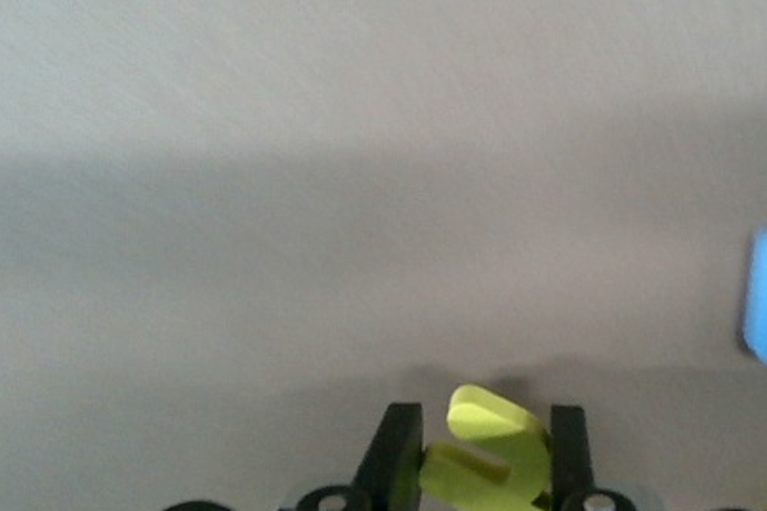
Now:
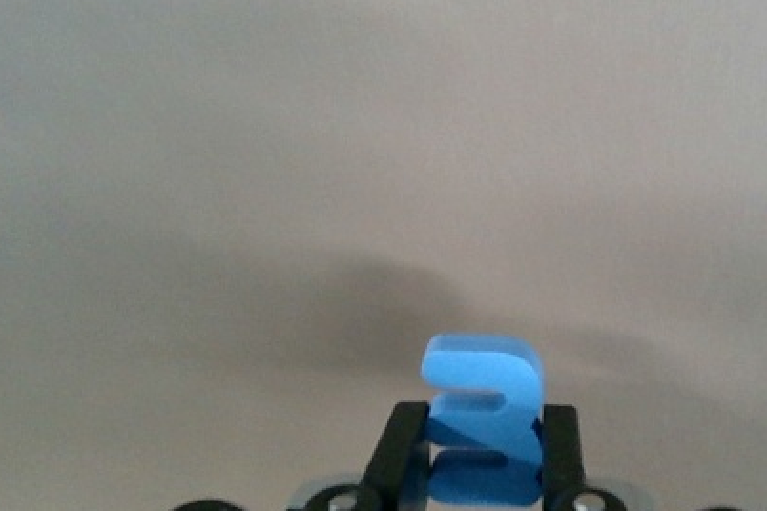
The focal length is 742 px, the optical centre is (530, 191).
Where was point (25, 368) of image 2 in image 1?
out of view
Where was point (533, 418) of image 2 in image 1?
moved
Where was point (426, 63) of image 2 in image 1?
out of view
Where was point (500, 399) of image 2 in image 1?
moved
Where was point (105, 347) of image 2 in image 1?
out of view
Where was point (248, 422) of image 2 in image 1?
out of view
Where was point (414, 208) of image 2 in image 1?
out of view
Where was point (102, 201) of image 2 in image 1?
out of view
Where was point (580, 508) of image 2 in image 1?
on the gripper
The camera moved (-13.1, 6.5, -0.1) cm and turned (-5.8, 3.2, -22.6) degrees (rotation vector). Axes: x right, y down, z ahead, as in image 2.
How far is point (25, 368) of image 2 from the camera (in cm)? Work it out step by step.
Same point in image 1: out of view, so can't triangulate
Estimated depth ≈ 21.3 cm
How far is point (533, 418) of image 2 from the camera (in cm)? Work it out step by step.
Same point in image 1: it moved, so can't triangulate
Estimated depth ≈ 14.7 cm
